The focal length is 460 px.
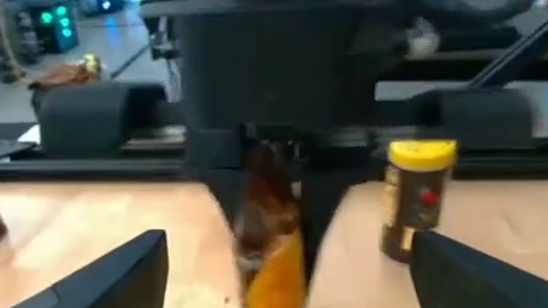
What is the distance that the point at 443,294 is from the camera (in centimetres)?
9.2

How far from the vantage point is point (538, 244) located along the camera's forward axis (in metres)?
0.417

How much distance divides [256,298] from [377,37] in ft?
0.322

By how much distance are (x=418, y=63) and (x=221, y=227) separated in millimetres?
477

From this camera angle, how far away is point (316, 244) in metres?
0.183

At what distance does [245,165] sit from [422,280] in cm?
8.7

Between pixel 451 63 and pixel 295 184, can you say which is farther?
pixel 451 63

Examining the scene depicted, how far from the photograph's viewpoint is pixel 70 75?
2439 millimetres

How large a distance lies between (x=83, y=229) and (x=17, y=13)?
15.890 ft

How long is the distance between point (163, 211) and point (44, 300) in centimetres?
42.3

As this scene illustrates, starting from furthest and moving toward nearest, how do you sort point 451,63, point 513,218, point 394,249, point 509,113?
point 451,63
point 513,218
point 394,249
point 509,113

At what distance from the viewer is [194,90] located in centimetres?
11.8

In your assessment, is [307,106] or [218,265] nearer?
[307,106]

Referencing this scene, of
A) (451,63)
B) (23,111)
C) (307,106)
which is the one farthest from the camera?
(23,111)

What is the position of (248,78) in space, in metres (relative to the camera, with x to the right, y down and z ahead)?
(-0.007, -0.019, 0.115)

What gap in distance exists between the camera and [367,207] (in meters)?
0.474

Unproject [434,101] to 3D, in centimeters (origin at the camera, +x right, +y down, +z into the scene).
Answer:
(5.7, -1.8, 16.6)

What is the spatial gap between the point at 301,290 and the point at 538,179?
0.446 m

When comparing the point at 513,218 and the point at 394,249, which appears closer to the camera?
the point at 394,249

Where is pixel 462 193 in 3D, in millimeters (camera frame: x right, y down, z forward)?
(200, 42, 494)

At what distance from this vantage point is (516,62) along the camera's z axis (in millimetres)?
465

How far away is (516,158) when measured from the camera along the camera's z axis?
0.528m

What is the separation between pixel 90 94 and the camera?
16.9 centimetres
